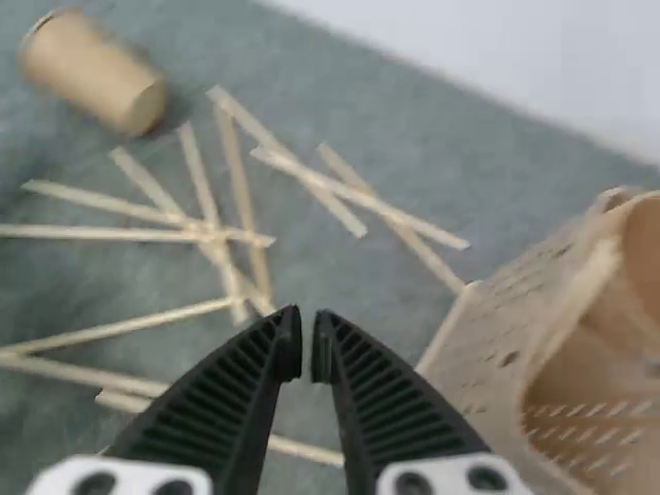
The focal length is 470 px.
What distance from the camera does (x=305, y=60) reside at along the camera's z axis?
0.49m

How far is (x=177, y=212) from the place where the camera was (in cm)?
40.5

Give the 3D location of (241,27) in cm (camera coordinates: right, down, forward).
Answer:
(-8.8, -23.0, 50.1)

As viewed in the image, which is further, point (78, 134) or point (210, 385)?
point (78, 134)

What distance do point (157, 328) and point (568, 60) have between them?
16.62 inches

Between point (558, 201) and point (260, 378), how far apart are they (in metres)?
0.41

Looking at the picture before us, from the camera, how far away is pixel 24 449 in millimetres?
304

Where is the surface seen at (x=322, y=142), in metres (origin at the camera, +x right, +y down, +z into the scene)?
(-0.002, -0.096, 0.448)

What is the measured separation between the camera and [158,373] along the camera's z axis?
33.6cm

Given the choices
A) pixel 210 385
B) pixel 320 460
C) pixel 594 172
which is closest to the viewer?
pixel 210 385

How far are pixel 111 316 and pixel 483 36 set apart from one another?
410 mm

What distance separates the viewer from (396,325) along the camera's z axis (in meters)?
0.38

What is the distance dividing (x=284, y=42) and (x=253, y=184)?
0.17m

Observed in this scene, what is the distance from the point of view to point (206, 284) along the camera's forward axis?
1.224ft

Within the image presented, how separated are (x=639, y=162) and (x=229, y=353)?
1.634 feet

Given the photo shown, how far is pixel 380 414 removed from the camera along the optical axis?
0.09m

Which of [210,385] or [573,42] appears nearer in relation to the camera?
[210,385]

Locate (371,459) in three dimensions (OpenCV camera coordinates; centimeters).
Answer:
(0.8, 3.8, 8.2)

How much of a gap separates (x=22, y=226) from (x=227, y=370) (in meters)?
0.35

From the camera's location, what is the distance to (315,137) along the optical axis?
45.0cm

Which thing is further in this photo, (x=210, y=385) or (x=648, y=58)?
(x=648, y=58)

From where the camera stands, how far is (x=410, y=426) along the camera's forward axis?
9.1 centimetres

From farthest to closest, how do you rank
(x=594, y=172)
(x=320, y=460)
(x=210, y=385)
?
(x=594, y=172) → (x=320, y=460) → (x=210, y=385)
